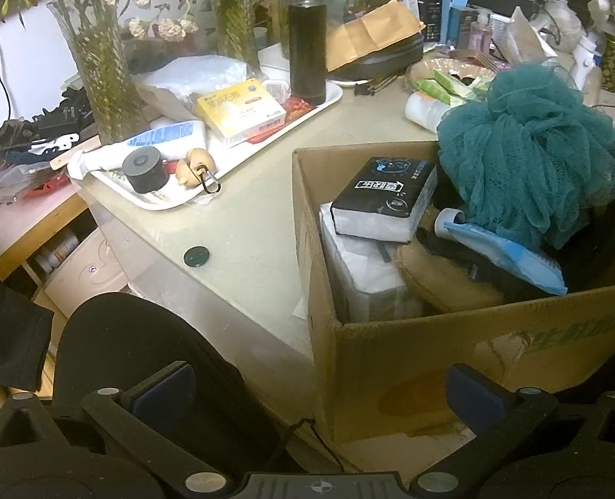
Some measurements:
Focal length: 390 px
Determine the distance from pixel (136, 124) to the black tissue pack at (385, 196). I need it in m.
It comes to 0.50 m.
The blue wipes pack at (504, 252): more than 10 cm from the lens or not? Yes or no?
Yes.
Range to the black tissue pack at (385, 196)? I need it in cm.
Looks like 23 cm.
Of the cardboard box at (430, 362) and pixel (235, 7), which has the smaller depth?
The cardboard box at (430, 362) is nearer the lens.
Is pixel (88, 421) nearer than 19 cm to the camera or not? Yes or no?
Yes.
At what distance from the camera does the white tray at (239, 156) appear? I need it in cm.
Roughly 56 cm from the viewpoint.
